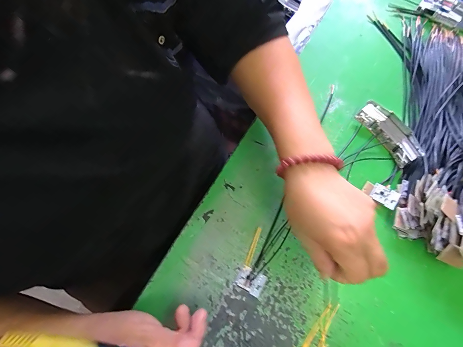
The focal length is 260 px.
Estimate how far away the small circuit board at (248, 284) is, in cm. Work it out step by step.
Edges: (237, 274), (263, 288)
Real size: about 3.4 cm
Apparent size = sqrt((263 - 237)^2 + (288 - 274)^2) = 30 px
Distance = focal length * real size / apparent size = 260 * 3.4 / 30 = 29.5 cm
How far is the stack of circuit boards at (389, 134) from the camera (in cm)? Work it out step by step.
Edges: (366, 103), (415, 159)
Real size: about 10.3 cm
Apparent size = sqrt((415 - 366)^2 + (159 - 103)^2) = 74 px
Distance = focal length * real size / apparent size = 260 * 10.3 / 74 = 36.2 cm
